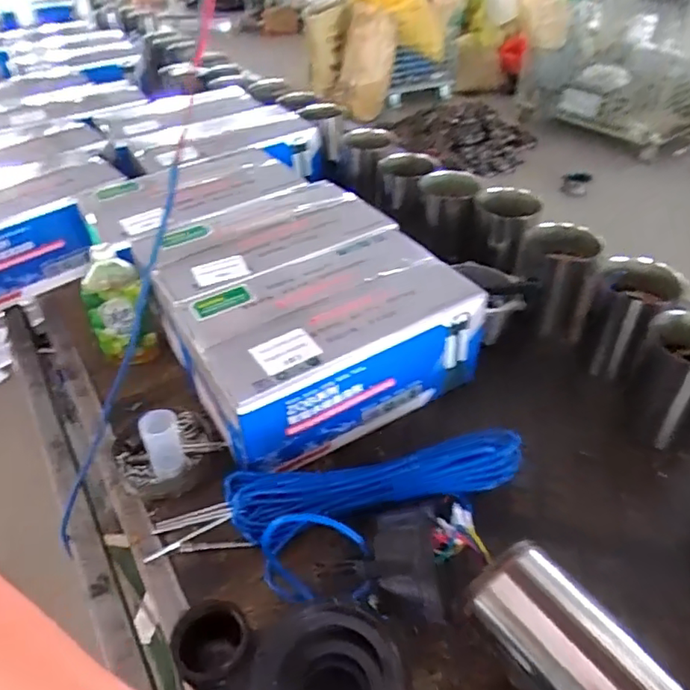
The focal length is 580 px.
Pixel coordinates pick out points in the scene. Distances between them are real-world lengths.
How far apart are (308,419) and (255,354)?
0.368 ft

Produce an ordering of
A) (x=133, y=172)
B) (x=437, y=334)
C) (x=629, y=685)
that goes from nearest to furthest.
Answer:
(x=629, y=685), (x=437, y=334), (x=133, y=172)

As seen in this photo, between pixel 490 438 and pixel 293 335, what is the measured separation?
29.2 centimetres

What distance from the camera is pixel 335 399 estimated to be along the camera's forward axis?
0.773 m

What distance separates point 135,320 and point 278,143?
0.601 meters

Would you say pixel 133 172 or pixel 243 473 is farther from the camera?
pixel 133 172

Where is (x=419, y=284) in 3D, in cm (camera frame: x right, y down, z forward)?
(10.9, -8.9, 85.1)

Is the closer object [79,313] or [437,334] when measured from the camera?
[437,334]

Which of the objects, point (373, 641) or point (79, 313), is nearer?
point (373, 641)

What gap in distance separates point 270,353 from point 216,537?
0.246 m

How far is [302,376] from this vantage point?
72.0 centimetres

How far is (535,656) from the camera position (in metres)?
0.547

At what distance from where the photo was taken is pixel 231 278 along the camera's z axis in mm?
882

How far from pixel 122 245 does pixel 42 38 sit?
150.9cm

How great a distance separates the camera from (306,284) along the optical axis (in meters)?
0.859

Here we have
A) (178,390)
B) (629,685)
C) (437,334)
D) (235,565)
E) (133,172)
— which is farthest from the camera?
(133,172)

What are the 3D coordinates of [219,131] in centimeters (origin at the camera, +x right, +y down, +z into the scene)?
(-30.7, -51.9, 139.7)

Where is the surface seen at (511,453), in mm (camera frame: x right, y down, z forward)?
(218, 142, 757)

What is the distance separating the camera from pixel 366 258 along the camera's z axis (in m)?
0.912

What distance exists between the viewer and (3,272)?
3.552 ft

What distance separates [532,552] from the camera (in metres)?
0.589

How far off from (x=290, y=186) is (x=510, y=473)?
0.684m

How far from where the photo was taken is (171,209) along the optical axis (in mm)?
1059
